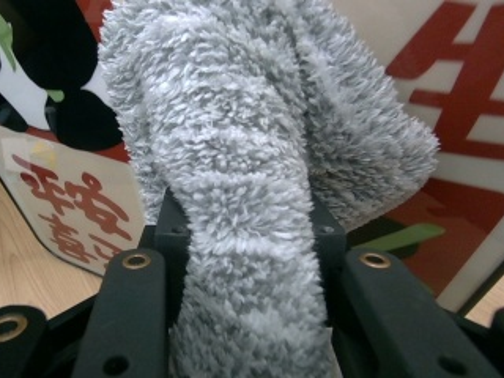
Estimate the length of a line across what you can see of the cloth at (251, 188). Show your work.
Actual size ≈ 8.0 cm
Edge pixels: (140, 188), (419, 188)
Size in the image = 419 − 140 = 279 px
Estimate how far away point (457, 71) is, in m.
0.090
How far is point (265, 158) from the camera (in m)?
0.077
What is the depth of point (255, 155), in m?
0.077
